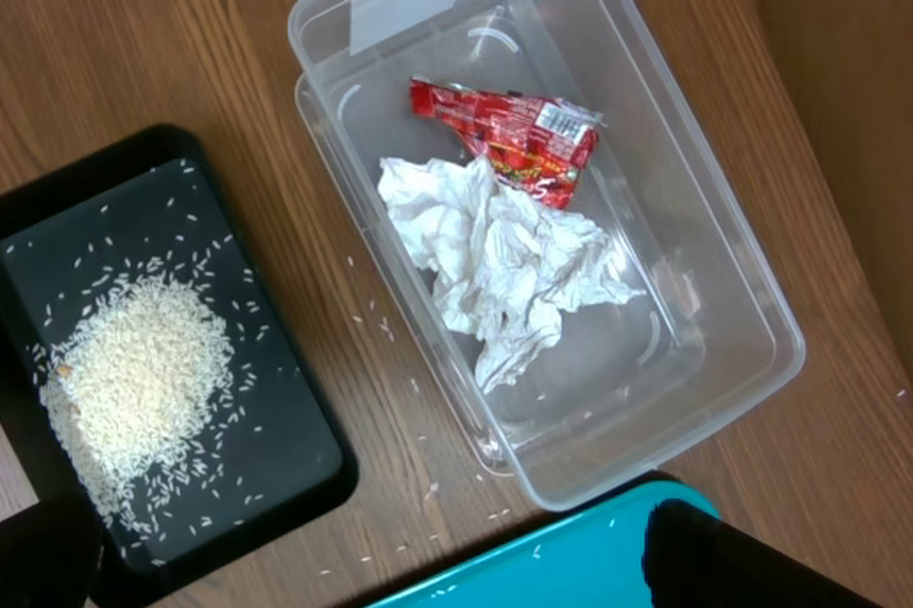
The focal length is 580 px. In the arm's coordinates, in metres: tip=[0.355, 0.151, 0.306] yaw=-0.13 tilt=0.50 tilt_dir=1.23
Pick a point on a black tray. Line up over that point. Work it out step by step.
Black tray: at (6, 250)
Going straight down, the gripper lands at: (321, 383)
Offset right in the image ~ -0.216 m
Offset up in the image ~ 0.089 m
Image right, in the arm's axes = (cos(yaw), sin(yaw)) = (cos(-0.13), sin(-0.13)) = (0.992, -0.130)
Image up, in the arm's axes = (-sin(yaw), cos(yaw)) = (0.130, 0.992)
Move = offset right * image right + offset up * image up = -0.216 * (0.992, -0.130) + 0.089 * (0.130, 0.992) = (-0.203, 0.116) m
Goal = tip + move = (0.355, 0.151) + (-0.203, 0.116) = (0.152, 0.267) m
Length of the move = sqrt((-0.203)**2 + 0.116**2) = 0.234 m
Already lined up (within 0.02 m)? 0.234 >= 0.02, so no
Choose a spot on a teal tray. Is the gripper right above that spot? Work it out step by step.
Teal tray: at (555, 584)
Going straight down, the gripper lands at: (321, 383)
Offset right in the image ~ 0.172 m
Offset up in the image ~ -0.144 m
Image right, in the arm's axes = (cos(yaw), sin(yaw)) = (cos(-0.13), sin(-0.13)) = (0.992, -0.130)
Image up, in the arm's axes = (-sin(yaw), cos(yaw)) = (0.130, 0.992)
Move = offset right * image right + offset up * image up = 0.172 * (0.992, -0.130) + (-0.144) * (0.130, 0.992) = (0.152, -0.165) m
Goal = tip + move = (0.355, 0.151) + (0.152, -0.165) = (0.507, -0.014) m
Length of the move = sqrt(0.152**2 + (-0.165)**2) = 0.224 m
Lined up (within 0.02 m)? 0.224 >= 0.02, so no
